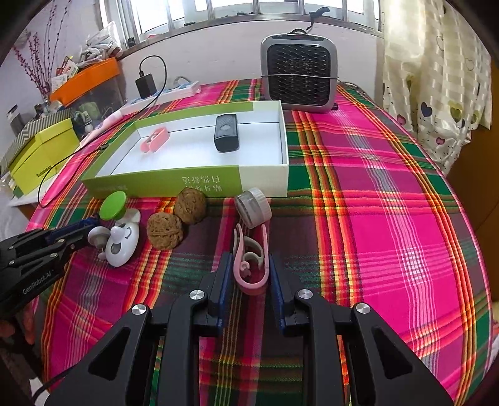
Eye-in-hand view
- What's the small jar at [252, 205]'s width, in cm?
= 2.2
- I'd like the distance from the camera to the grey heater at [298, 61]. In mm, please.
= 207
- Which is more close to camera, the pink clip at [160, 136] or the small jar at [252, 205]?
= small jar
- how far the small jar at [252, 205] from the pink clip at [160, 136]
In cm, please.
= 20.0
